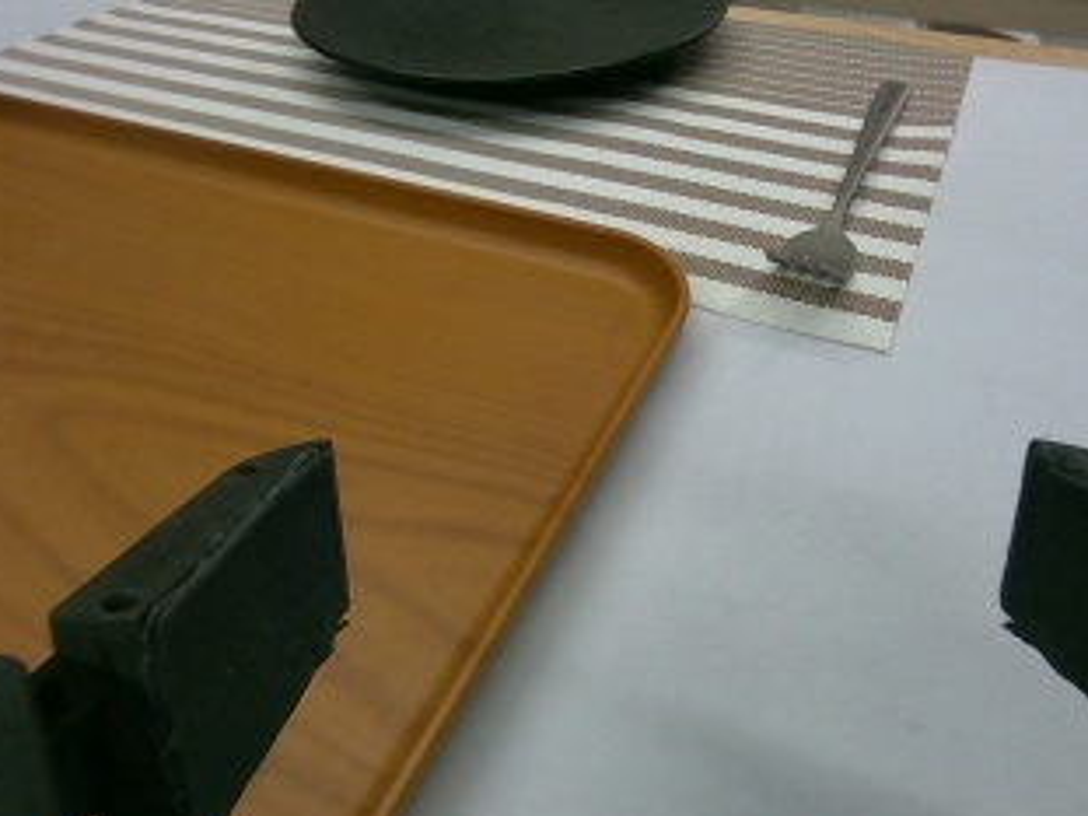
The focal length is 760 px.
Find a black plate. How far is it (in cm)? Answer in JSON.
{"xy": [439, 43], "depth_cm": 35.9}
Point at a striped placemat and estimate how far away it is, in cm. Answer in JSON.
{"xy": [694, 155], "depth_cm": 29.5}
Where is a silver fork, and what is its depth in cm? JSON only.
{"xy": [820, 253], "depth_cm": 24.5}
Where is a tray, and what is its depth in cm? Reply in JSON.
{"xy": [166, 302], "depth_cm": 22.5}
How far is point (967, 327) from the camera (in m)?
0.221
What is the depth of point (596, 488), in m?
0.180
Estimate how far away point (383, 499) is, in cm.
17.3
